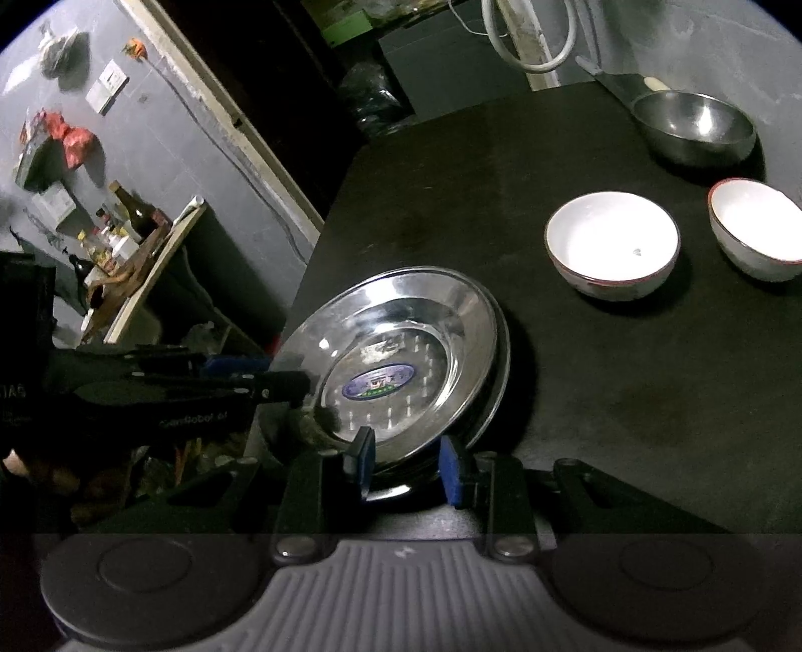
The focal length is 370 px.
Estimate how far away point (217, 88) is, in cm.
65.3
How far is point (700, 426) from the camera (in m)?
0.138
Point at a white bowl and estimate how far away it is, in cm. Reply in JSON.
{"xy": [614, 245], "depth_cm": 21.1}
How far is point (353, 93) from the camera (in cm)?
140.3
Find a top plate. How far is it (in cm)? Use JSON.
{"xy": [396, 356], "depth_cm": 21.1}
